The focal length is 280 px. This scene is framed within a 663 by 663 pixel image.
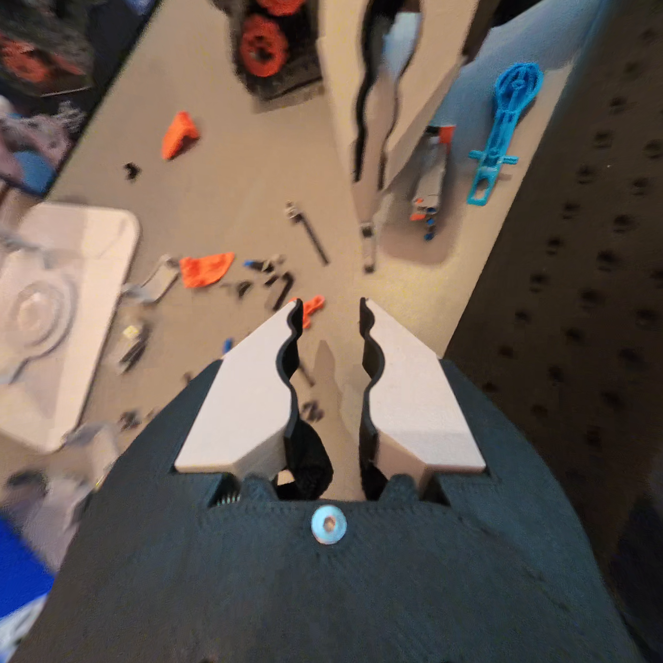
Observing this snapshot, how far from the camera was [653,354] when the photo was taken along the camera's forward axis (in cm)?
13.1

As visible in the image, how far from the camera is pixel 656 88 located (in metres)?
0.15

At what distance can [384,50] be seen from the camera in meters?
0.22

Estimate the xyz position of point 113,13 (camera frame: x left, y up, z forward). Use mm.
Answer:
(219, 318, 279)

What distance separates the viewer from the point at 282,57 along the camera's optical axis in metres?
0.23

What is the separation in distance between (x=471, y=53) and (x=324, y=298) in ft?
0.46

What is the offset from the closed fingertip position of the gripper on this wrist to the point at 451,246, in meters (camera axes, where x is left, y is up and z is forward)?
(-0.079, 0.041, 0.032)

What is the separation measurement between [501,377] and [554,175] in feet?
0.39

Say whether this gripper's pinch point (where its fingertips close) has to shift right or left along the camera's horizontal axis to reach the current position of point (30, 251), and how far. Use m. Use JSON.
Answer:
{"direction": "left", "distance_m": 0.308}

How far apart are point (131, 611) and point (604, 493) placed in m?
0.18

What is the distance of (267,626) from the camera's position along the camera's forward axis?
3.9 centimetres

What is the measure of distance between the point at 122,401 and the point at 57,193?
0.812 feet

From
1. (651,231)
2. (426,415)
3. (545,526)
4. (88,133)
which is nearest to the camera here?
(545,526)

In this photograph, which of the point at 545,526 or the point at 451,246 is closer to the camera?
the point at 545,526

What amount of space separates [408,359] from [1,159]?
0.42 metres

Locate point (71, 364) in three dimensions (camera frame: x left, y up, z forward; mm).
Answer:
(232, -30, 249)

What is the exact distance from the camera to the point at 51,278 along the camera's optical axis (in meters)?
0.27

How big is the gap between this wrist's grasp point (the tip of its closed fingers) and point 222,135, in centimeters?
21.3

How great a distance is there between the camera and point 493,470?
6.1cm

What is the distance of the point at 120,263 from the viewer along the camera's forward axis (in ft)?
0.83

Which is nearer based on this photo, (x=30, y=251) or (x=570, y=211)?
(x=570, y=211)

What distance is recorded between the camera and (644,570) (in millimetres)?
180

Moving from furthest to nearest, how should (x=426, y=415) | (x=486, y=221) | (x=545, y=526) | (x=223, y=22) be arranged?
(x=223, y=22), (x=486, y=221), (x=426, y=415), (x=545, y=526)

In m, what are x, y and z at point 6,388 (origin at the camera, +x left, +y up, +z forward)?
(0.309, -0.055, 0.265)

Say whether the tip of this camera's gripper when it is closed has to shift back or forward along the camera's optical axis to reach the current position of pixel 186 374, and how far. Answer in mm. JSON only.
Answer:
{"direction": "forward", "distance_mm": 65}

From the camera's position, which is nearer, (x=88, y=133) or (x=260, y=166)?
(x=260, y=166)

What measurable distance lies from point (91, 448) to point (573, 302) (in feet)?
1.15
